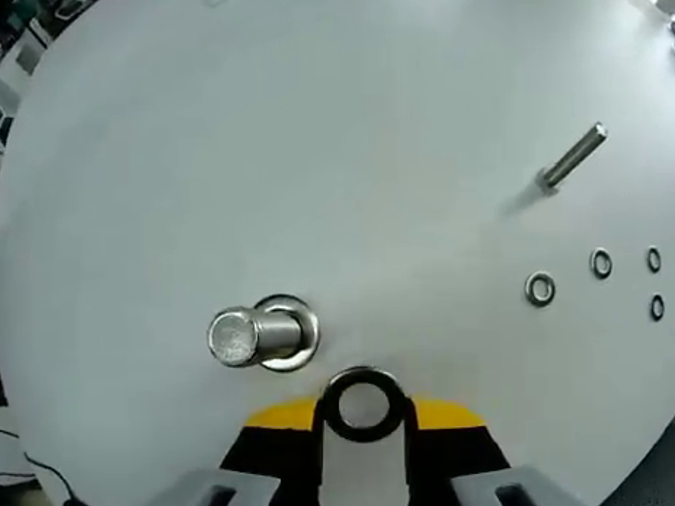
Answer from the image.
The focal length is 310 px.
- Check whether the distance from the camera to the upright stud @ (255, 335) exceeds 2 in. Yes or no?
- yes
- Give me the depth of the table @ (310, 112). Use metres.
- about 0.189 m
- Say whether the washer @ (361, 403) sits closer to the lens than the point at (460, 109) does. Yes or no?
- yes
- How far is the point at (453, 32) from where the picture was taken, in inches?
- about 7.9 in
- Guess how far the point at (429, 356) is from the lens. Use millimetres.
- about 146 mm
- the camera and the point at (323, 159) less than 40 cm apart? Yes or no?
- yes
